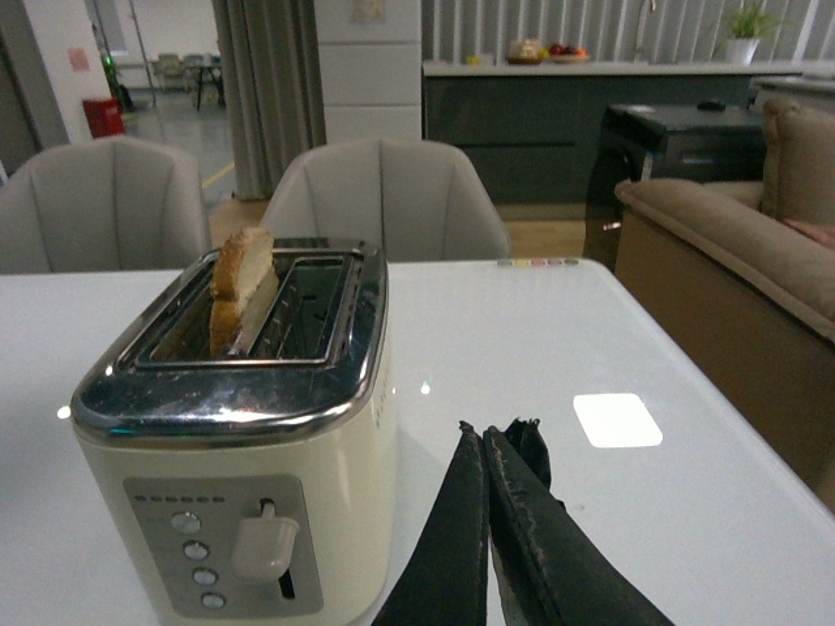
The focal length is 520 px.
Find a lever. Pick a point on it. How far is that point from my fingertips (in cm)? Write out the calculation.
Where the fingertips would meet: at (460, 435), depth ≈ 10.0 cm
Lever: at (265, 545), depth ≈ 22.8 cm
Forward = object depth - fingertip depth = 22.8 - 10.0 = 12.8 cm
Right of the fingertips ≈ -7.6 cm
Down from the fingertips ≈ 7.8 cm
Total distance = √(forward² + right² + down²) = √(12.8² + (-7.6)² + 7.8²) = 16.8 cm
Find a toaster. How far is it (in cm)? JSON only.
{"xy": [234, 457], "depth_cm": 22.7}
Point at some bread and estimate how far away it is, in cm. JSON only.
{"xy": [242, 287], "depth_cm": 31.6}
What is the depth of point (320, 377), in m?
0.255
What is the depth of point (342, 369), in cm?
26.1
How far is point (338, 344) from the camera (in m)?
0.282
